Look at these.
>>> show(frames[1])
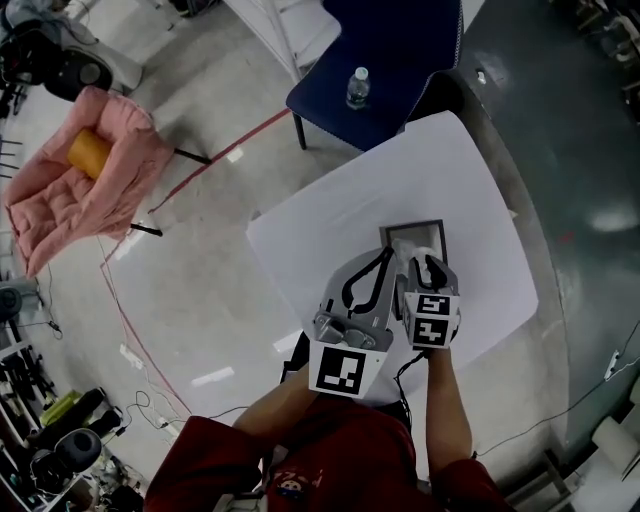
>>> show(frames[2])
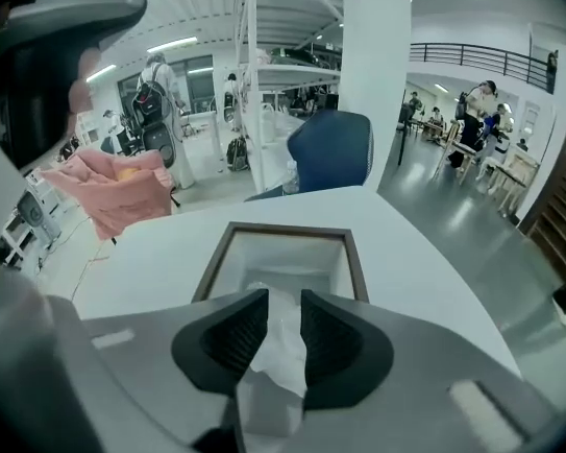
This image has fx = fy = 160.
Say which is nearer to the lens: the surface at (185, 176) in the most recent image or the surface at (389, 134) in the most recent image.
surface at (389, 134) in the most recent image
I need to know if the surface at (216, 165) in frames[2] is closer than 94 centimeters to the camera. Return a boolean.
False
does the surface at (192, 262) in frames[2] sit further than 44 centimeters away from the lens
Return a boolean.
False
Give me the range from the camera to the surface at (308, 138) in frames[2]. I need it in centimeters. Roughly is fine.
67
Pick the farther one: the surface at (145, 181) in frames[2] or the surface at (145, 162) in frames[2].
surface at (145, 162) in frames[2]
